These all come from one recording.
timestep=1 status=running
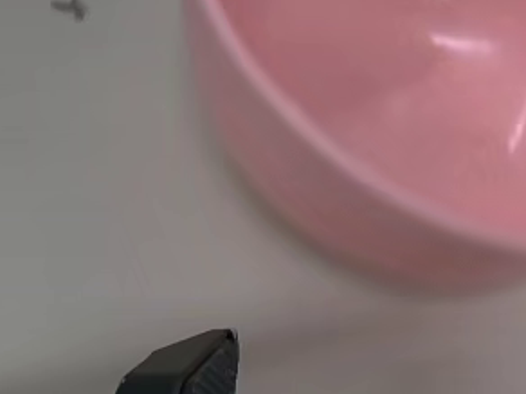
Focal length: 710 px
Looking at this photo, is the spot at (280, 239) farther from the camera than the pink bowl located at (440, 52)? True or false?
False.
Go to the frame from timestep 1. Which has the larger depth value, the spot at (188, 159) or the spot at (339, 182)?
The spot at (188, 159).
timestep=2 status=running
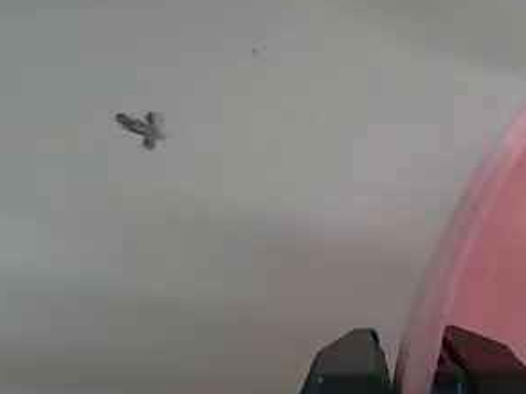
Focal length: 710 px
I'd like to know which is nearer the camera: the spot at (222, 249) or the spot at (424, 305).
The spot at (424, 305).
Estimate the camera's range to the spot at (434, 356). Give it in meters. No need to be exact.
0.07m.
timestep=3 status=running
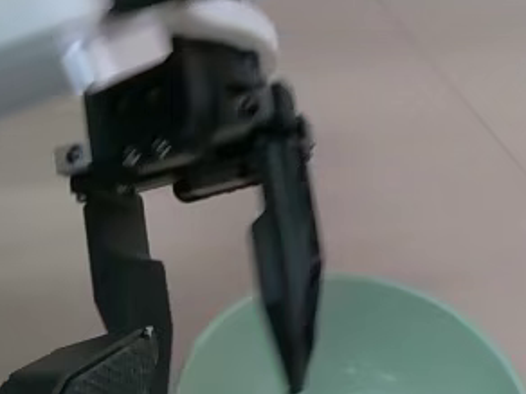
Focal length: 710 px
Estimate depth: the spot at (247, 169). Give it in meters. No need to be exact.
0.23m.
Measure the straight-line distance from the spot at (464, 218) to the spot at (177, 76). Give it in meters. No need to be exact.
0.28m.
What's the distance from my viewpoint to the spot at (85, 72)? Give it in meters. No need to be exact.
0.15m.
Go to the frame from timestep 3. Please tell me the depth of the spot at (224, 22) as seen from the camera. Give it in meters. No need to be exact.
0.20m.
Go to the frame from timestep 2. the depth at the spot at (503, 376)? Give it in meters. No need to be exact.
0.07m.
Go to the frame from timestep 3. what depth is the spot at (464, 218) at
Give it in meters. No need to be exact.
0.43m.
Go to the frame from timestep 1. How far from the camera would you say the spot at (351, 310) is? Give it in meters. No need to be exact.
0.19m.
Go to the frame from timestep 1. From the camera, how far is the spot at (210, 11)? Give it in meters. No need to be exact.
0.16m.
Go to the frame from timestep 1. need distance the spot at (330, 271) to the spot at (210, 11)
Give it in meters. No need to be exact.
0.08m.
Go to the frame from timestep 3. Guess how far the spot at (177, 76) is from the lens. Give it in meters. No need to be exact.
0.20m.
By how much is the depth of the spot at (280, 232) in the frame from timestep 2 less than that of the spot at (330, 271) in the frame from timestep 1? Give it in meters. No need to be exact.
0.04m.
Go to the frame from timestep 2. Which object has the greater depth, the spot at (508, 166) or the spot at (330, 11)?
The spot at (330, 11).
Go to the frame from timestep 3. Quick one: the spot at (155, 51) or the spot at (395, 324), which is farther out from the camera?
The spot at (395, 324).
